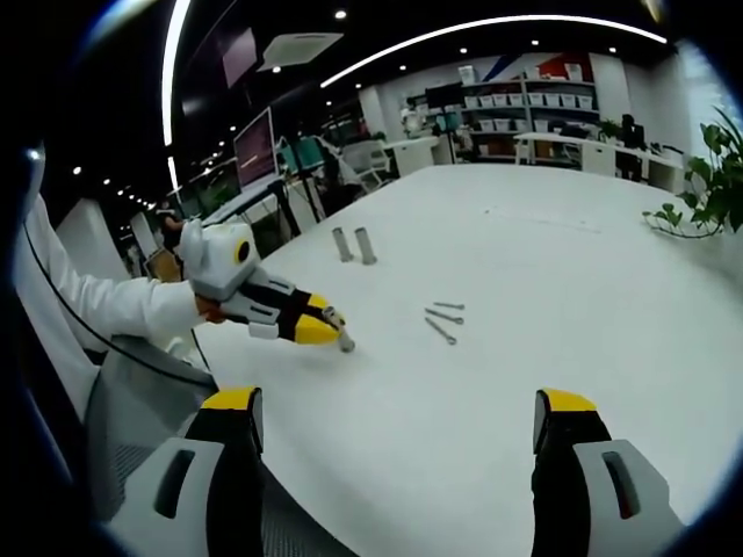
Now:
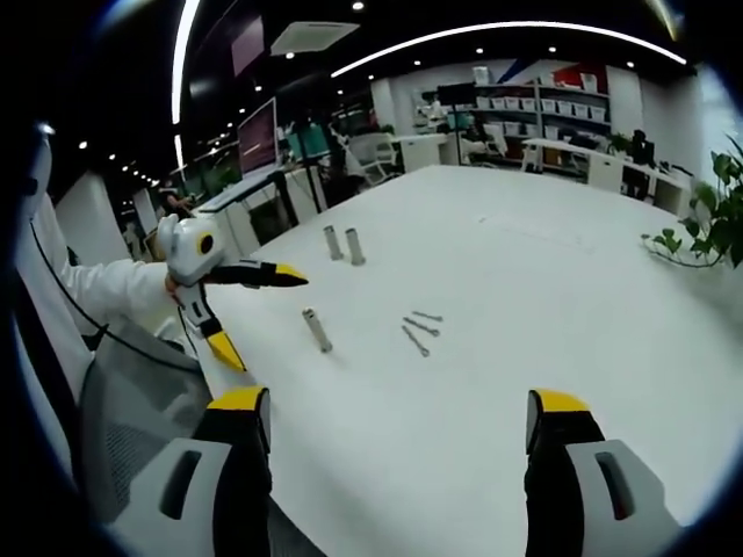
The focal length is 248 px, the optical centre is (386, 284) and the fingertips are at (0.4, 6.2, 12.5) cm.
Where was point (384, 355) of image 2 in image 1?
[411, 348]
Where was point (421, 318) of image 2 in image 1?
[442, 308]
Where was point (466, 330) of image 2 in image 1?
[488, 315]
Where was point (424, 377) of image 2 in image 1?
[451, 367]
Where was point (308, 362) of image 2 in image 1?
[331, 363]
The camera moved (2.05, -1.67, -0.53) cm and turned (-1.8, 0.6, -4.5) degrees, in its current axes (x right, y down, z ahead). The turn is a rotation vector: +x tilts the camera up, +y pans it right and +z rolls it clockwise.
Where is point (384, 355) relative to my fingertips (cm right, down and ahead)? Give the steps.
In image 1: (411, 348)
Lens distortion: small
Corrected for the turn = (411, 348) rotated by (1.8, -0.6, 4.5) degrees = (403, 341)
Shift in x = 403 - 384 = 19 px
Pixels from centre = 403 - 386 = 17 px
Depth = (focal length · move right - pixels from centre · move ahead) / shift = (248 · 2.05 - 17 · (-0.53)) / 19 = (508.4 - (-9.01)) / 19 = 517.41 / 19 = 27.2 cm
Right of the camera ≈ -0.2 cm
Down from the camera ≈ 8.0 cm
Offset = (right, down, depth) - fingertips = (-0.2, 8.0, 27.2) - (0.4, 6.2, 12.5) = (-0.6, 1.8, 14.7) cm
Would the fingertips close on that exact spot? no
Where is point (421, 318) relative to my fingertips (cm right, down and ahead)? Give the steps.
In image 1: (442, 308)
Lens distortion: too large to triangulate
Estimated depth ≈ 30.5 cm
Right of the camera = (x - centre x) · depth / focal length = (421 - 386) · 30.5 / 248 = 4.3 cm
Down from the camera = (y - centre y) · depth / focal length = (318 - 284) · 30.5 / 248 = 4.2 cm
Offset = (right, down, depth) - fingertips = (4.3, 4.2, 30.5) - (0.4, 6.2, 12.5) = (3.9, -2.0, 18.0) cm
Would the fingertips close on that exact spot? no
